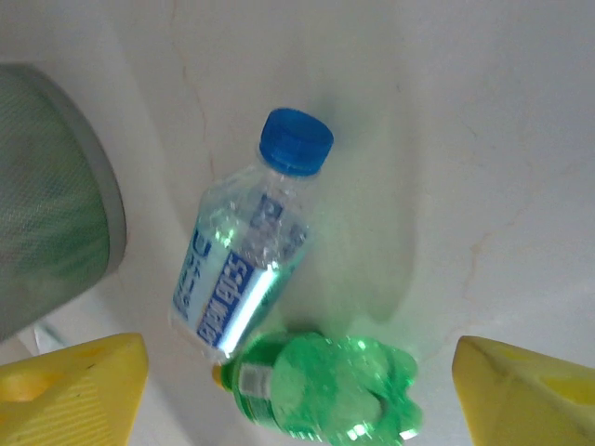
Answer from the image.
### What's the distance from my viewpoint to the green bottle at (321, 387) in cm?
Approximately 19.0 centimetres

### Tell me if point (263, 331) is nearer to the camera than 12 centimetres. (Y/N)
N

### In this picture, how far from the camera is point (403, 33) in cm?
Approximately 15.6 centimetres

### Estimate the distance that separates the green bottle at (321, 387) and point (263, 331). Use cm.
Approximately 9.6 centimetres

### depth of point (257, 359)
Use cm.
Approximately 23.1 centimetres

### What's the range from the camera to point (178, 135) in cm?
Approximately 24.5 centimetres

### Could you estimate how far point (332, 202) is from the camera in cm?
Approximately 20.6 centimetres

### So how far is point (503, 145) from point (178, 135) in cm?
Approximately 19.2 centimetres

